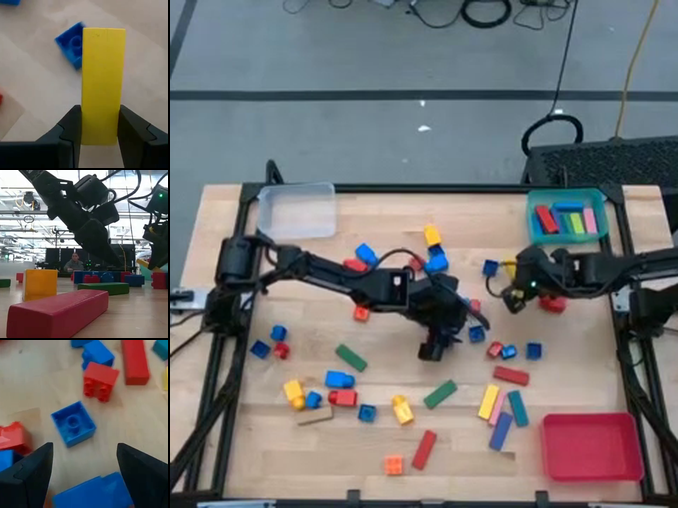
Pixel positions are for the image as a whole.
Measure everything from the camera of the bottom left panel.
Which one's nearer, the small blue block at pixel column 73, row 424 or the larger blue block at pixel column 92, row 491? larger blue block
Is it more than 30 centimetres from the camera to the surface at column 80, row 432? no
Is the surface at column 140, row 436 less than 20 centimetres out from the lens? yes
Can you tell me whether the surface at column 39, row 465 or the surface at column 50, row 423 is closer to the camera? surface at column 39, row 465
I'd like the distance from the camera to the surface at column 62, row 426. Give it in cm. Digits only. 13.9
